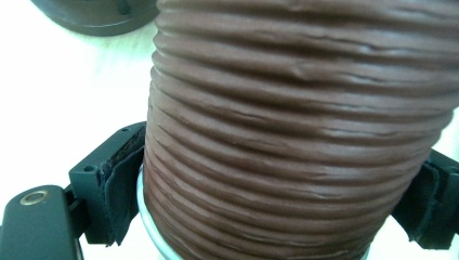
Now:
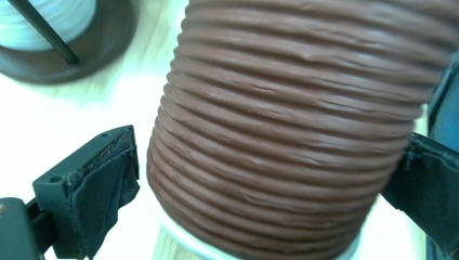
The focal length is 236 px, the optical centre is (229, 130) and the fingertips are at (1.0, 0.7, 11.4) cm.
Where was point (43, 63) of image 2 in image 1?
[97, 12]
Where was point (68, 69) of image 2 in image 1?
[120, 21]
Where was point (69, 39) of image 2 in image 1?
out of view
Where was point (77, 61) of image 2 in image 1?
[129, 11]
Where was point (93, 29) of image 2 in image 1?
out of view
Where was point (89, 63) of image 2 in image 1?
[140, 14]
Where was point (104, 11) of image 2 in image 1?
out of view
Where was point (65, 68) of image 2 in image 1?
[117, 19]
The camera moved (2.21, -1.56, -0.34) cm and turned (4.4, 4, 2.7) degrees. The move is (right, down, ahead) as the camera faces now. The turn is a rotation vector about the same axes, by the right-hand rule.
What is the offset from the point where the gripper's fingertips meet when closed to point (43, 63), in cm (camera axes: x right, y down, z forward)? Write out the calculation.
Match in image 1: (97, 12)
Lens distortion: small
Corrected for the turn = (97, 12) rotated by (-4.4, -4, -2.7) degrees = (74, 36)
Disparity in x = 74 - 43 = 31 px
Pixels from centre = 74 - 229 = -155 px
Depth = (focal length × move right - pixels from centre × move ahead) / disparity = (236 × 2.21 - (-155) × (-0.34)) / 31 = (521.56 - 52.7) / 31 = 468.86 / 31 = 15.1 cm
Right of the camera = (x - centre x) × depth / focal length = (43 - 229) × 15.1 / 236 = -11.9 cm
Down from the camera = (y - centre y) × depth / focal length = (63 - 130) × 15.1 / 236 = -4.3 cm
Offset = (right, down, depth) - fingertips = (-11.9, -4.3, 15.1) - (1.0, 0.7, 11.4) = (-12.9, -5.0, 3.7) cm
Is that point where the fingertips would close? no
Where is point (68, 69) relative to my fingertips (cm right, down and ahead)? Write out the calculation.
Match in image 1: (120, 21)
Lens distortion: small
Corrected for the turn = (120, 21) rotated by (-4.4, -4, -2.7) degrees = (98, 44)
Disparity in x = 98 - 68 = 30 px
Pixels from centre = 98 - 229 = -131 px
Depth = (focal length × move right - pixels from centre × move ahead) / disparity = (236 × 2.21 - (-131) × (-0.34)) / 30 = (521.56 - 44.54) / 30 = 477.02 / 30 = 15.9 cm
Right of the camera ≈ -11.0 cm
Down from the camera ≈ -4.1 cm
Offset = (right, down, depth) - fingertips = (-11.0, -4.1, 15.9) - (1.0, 0.7, 11.4) = (-12.0, -4.8, 4.5) cm
Is that point where the fingertips would close? no
